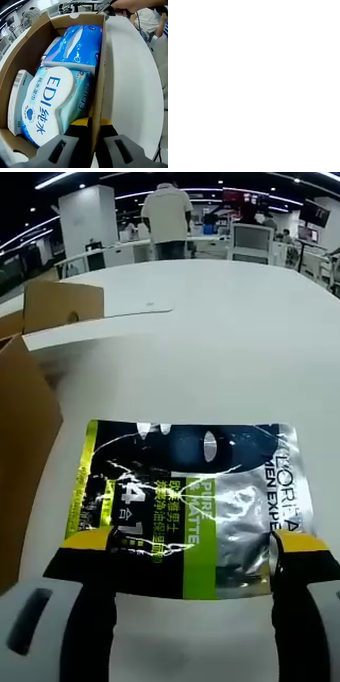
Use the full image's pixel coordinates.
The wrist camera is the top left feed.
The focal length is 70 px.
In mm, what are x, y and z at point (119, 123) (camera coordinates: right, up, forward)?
(65, -72, 111)

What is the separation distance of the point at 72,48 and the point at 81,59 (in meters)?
0.030

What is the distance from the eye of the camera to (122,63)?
0.158 m

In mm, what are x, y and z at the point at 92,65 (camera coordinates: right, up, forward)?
(12, 25, 100)

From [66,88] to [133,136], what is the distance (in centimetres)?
15.3

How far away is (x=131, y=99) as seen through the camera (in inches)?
4.90

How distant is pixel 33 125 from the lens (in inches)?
2.64

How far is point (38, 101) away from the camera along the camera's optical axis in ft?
0.258

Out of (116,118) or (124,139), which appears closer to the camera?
(124,139)

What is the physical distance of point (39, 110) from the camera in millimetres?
74

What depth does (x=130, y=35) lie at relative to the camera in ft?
0.697

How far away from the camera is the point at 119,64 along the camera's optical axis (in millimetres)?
158

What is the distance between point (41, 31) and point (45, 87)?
155mm

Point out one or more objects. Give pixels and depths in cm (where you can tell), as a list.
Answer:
- slim white carton [17,101]
- blue packet [78,45]: 11.4 cm
- white-and-blue wipes pack [52,105]: 7.5 cm
- open cardboard box [26,66]

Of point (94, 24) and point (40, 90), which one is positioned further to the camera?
point (94, 24)

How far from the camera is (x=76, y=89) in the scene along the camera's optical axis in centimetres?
8.8

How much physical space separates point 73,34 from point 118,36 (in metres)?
0.177

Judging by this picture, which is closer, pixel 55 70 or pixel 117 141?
pixel 117 141
